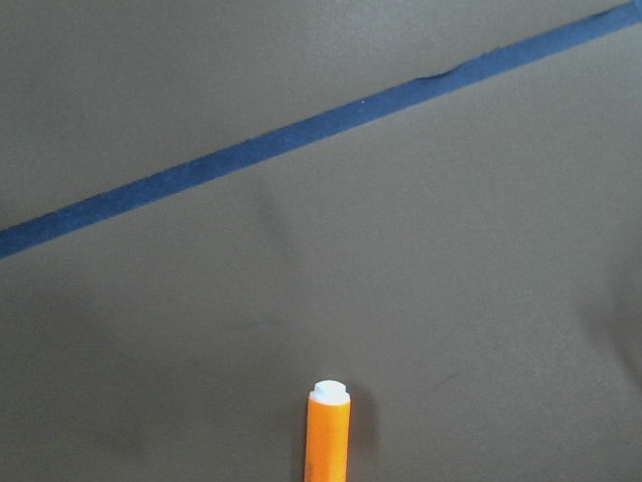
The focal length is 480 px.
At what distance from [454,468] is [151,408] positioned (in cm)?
12.2

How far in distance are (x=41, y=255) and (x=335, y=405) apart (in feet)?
0.415

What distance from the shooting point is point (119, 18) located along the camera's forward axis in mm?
192

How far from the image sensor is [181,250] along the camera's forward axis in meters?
0.189

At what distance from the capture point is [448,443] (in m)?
0.192

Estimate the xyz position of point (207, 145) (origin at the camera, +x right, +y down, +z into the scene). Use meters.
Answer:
(-0.045, -0.038, 0.192)

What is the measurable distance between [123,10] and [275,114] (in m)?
0.073

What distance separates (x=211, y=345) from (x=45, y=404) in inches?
2.59

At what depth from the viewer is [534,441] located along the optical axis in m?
0.195

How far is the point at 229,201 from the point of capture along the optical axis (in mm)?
191

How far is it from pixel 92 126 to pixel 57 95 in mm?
18

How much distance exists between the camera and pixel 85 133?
0.620 ft

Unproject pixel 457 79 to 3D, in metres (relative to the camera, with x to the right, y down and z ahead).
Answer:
(0.057, -0.067, 0.200)

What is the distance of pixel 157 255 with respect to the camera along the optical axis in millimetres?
189

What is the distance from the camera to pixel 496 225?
0.198 m

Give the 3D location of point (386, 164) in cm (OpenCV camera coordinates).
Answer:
(2.7, -3.1, 19.6)

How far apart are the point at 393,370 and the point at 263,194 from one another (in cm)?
8.8

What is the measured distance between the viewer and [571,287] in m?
0.199
